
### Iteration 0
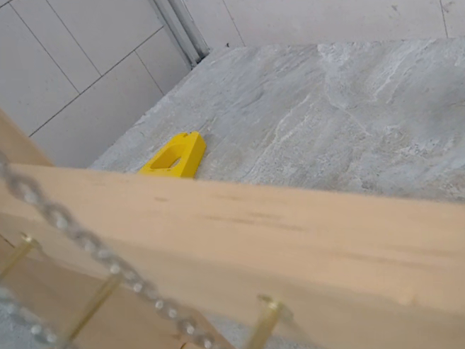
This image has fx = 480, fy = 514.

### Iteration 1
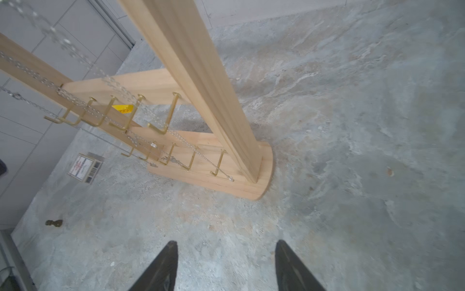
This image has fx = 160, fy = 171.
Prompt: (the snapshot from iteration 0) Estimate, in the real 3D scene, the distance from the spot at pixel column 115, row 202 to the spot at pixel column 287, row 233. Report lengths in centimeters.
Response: 4.5cm

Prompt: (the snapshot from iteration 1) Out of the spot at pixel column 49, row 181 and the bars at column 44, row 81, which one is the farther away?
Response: The spot at pixel column 49, row 181

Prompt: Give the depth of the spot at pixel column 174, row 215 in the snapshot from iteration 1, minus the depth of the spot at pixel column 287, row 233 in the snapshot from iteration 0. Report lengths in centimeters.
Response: 22.2cm

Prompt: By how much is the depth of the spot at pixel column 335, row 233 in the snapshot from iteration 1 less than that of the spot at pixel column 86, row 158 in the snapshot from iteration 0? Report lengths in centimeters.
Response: 49.9cm

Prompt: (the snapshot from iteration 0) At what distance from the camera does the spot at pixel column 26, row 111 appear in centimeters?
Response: 64.6cm

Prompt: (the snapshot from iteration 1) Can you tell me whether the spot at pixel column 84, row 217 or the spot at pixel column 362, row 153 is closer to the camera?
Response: The spot at pixel column 362, row 153

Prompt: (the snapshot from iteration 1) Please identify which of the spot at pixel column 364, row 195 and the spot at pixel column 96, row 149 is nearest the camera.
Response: The spot at pixel column 364, row 195

